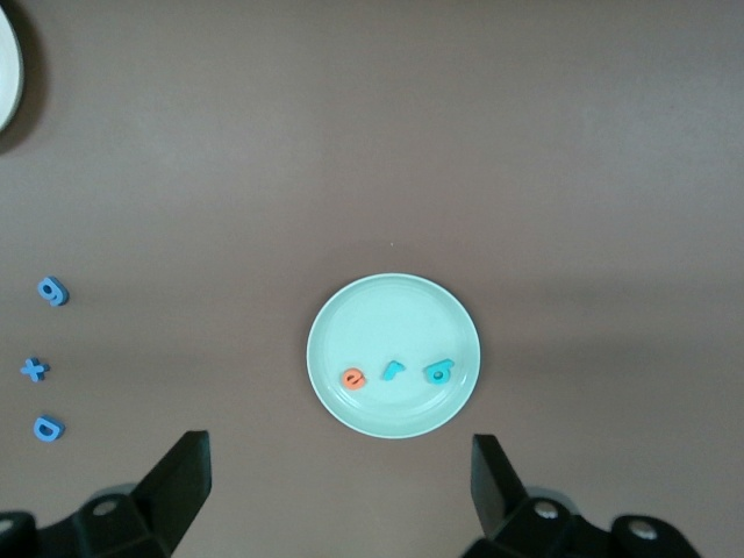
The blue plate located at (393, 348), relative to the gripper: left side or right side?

Right

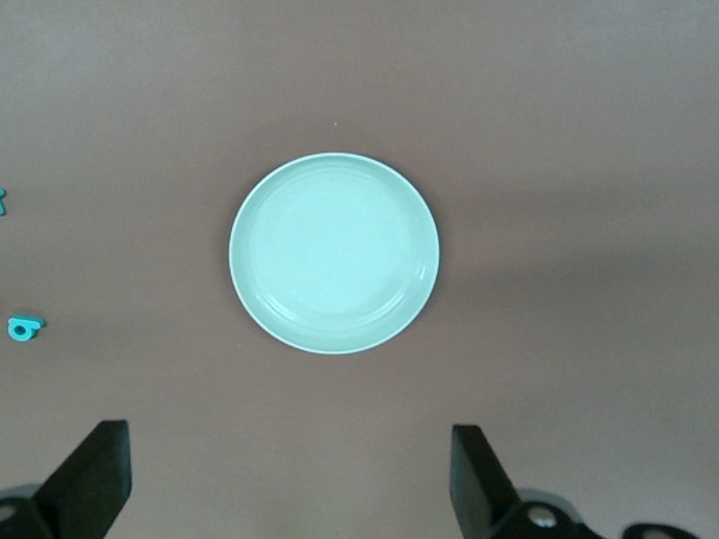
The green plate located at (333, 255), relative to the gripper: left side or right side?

Right

